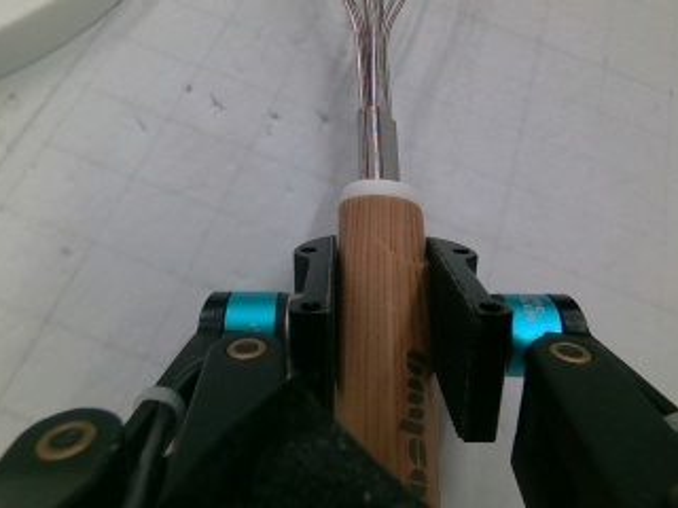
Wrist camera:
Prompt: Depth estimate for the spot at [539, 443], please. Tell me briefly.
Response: The estimated depth of the spot at [539, 443] from the camera is 6.5 centimeters.

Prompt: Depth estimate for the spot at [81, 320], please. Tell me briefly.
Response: The estimated depth of the spot at [81, 320] from the camera is 10.3 centimeters.

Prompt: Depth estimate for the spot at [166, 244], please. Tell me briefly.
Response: The estimated depth of the spot at [166, 244] from the camera is 11.3 centimeters.

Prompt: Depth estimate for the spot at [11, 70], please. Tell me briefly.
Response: The estimated depth of the spot at [11, 70] from the camera is 12.2 centimeters.

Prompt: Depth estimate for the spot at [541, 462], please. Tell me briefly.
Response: The estimated depth of the spot at [541, 462] from the camera is 6.4 centimeters.

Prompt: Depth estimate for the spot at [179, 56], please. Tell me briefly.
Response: The estimated depth of the spot at [179, 56] from the camera is 13.3 centimeters.

